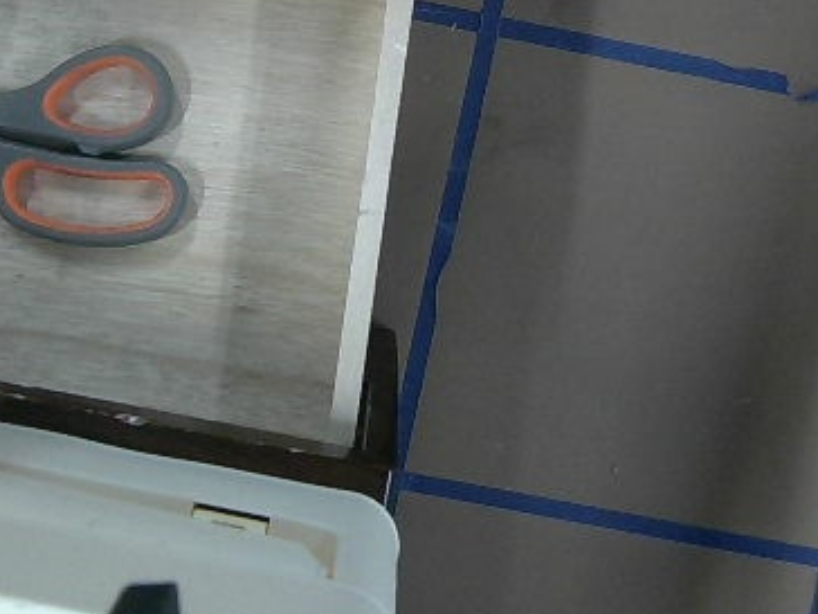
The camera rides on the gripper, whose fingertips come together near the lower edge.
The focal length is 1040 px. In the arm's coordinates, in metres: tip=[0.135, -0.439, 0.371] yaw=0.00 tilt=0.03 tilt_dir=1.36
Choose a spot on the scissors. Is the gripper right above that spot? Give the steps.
Scissors: at (41, 142)
Spot straight below the gripper: (435, 285)
Error right in the picture ≈ -0.155 m
Error up in the picture ≈ 0.076 m
Picture right, in the arm's axes = (cos(yaw), sin(yaw)) = (cos(0.00), sin(0.00)) = (1.000, 0.000)
Picture up, in the arm's axes = (-sin(yaw), cos(yaw)) = (0.000, 1.000)
Move = error right · picture right + error up · picture up = -0.155 · (1.000, 0.000) + 0.076 · (0.000, 1.000) = (-0.155, 0.076) m
New position = tip + move = (0.135, -0.439) + (-0.155, 0.076) = (-0.020, -0.363) m
Distance to move = √((-0.155)² + 0.076²) = 0.173 m
Lined up (within 0.02 m)? 0.173 ≥ 0.02, so no
